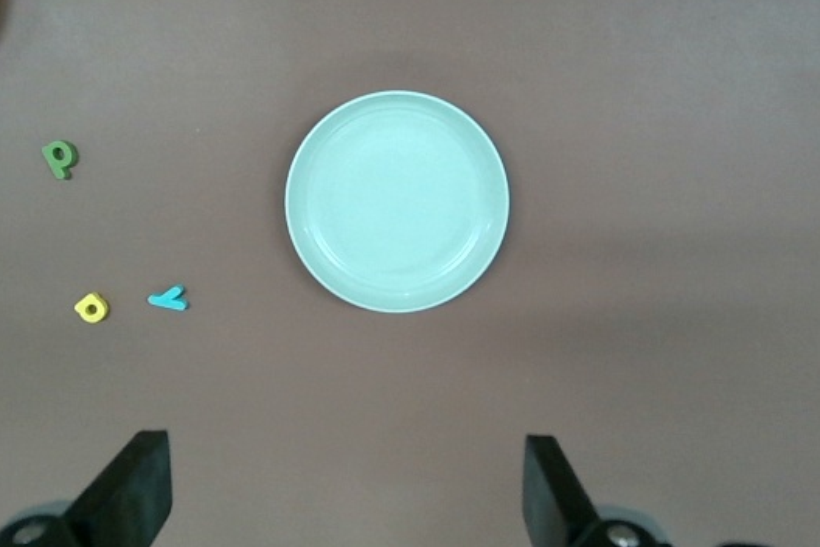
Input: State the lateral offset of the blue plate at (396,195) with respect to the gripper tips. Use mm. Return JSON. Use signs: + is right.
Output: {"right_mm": 19}
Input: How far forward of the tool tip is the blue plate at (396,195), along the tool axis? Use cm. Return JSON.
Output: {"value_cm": 39.8}
